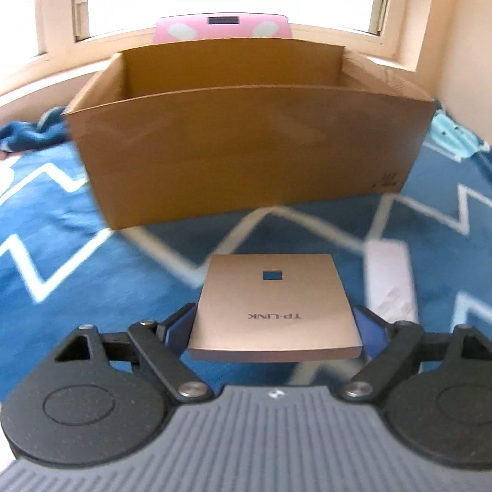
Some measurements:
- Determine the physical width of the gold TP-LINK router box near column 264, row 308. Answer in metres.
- 0.080 m.
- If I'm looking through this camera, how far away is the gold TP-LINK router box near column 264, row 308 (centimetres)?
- 14.3 cm.
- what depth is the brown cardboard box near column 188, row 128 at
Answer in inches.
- 7.5 in.
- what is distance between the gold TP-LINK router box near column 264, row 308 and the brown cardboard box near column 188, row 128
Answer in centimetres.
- 14.0 cm.
